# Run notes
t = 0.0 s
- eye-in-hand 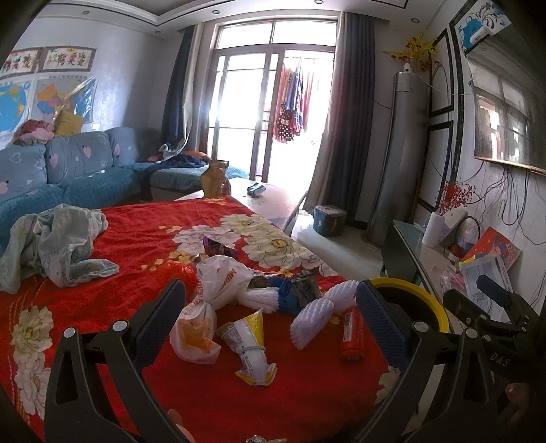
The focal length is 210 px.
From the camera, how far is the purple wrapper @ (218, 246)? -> Roughly 0.417 metres
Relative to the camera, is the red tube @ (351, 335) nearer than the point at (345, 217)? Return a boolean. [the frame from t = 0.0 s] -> True
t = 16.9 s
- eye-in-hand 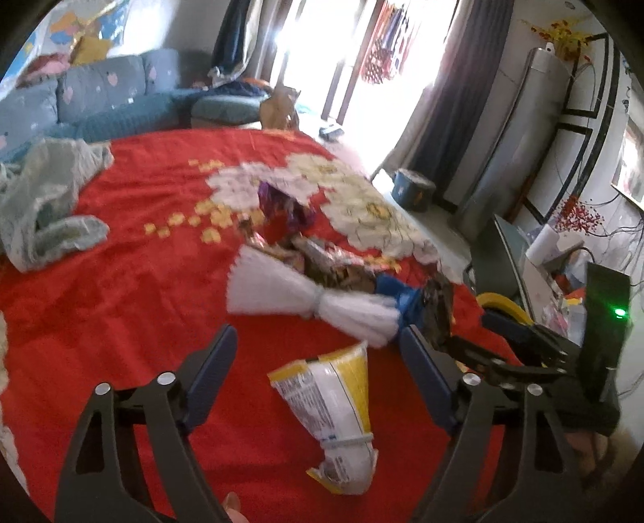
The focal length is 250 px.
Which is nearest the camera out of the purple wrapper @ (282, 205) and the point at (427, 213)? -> The purple wrapper @ (282, 205)
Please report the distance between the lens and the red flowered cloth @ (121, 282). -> Roughly 0.169 metres
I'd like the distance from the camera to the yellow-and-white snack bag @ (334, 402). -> Roughly 0.130 metres
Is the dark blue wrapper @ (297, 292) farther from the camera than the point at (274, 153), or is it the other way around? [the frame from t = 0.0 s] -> The point at (274, 153)
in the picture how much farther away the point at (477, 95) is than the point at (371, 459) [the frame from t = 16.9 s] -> Roughly 1.191 metres
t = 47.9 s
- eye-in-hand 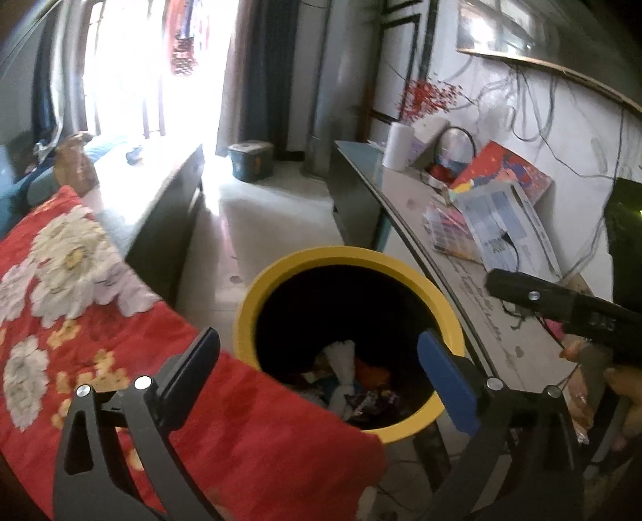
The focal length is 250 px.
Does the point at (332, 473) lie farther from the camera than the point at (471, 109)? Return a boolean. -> False
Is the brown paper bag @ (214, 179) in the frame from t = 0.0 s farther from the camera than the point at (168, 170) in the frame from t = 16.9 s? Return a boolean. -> True
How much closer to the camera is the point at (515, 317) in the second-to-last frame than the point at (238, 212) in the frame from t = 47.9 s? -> 0.965 metres
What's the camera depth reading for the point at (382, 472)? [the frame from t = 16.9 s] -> Roughly 0.121 metres
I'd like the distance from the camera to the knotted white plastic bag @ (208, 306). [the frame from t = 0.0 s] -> Roughly 0.240 metres
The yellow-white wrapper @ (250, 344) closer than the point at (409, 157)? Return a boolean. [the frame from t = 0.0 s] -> True
